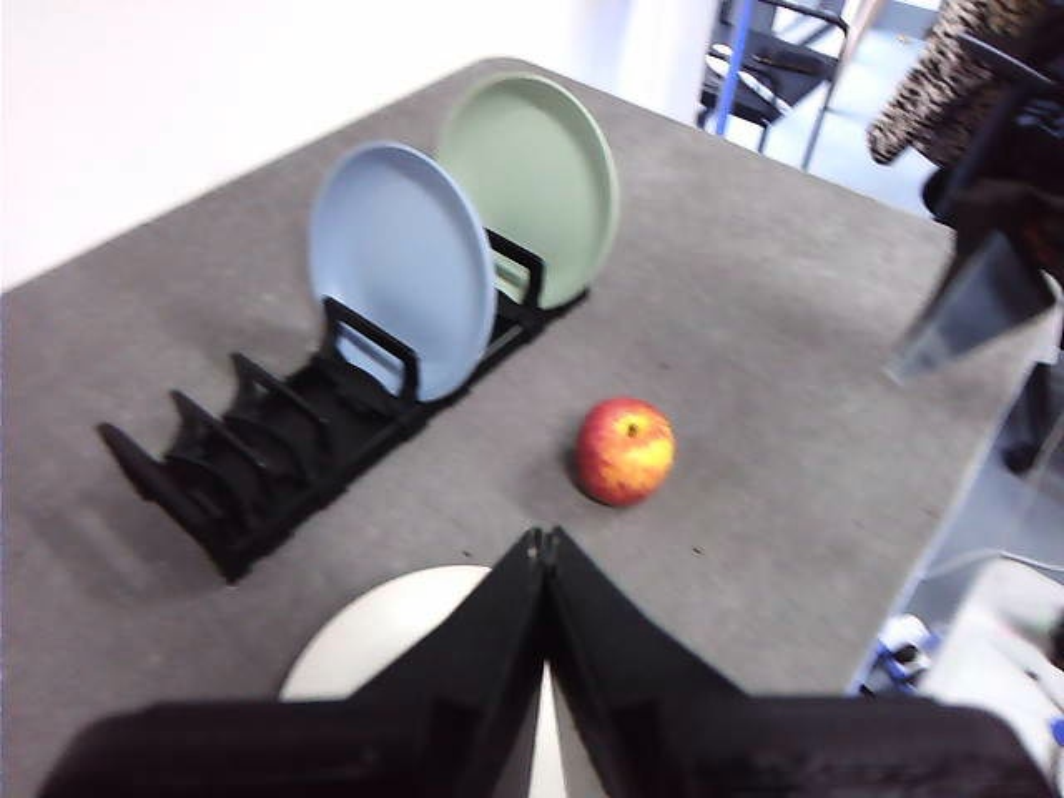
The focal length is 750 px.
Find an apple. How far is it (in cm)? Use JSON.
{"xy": [625, 448], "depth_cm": 52.5}
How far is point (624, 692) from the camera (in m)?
0.079
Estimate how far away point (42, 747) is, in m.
0.445
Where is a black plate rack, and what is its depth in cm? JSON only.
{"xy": [238, 477], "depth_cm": 55.0}
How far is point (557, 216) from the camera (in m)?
0.662
